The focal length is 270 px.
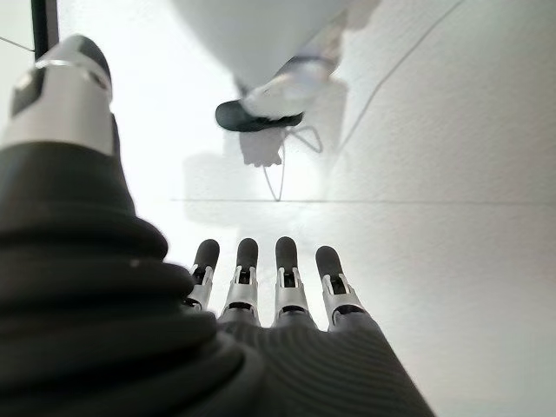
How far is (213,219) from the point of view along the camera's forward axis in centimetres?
62.1

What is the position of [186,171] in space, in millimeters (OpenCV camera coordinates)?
(-167, -47, 608)

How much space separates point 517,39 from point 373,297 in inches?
24.04

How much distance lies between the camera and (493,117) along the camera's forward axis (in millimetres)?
580

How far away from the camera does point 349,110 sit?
577 millimetres

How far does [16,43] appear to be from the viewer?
484mm

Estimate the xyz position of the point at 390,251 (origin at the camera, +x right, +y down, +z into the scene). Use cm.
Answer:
(29.2, 13.3, 62.0)

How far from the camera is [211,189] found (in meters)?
0.612

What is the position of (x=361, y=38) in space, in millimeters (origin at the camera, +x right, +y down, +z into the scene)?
(203, -310, 559)

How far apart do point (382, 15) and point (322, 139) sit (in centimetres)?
26.3

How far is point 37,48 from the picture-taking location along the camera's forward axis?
0.526m

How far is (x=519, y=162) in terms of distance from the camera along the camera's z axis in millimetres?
595

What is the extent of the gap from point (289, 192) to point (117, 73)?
448 mm

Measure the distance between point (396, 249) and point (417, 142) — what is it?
0.786ft

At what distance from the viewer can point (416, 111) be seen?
0.576 metres

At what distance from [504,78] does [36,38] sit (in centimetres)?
92.1

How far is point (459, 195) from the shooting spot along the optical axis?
603 millimetres

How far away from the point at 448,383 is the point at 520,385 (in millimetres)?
181
